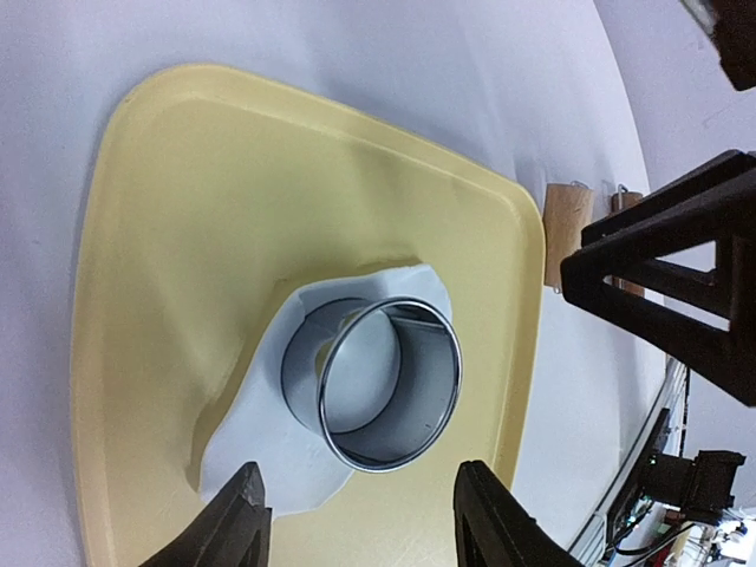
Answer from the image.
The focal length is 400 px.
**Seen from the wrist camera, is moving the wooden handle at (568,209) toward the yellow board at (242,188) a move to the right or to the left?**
left

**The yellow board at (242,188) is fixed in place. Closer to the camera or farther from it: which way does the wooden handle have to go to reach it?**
closer

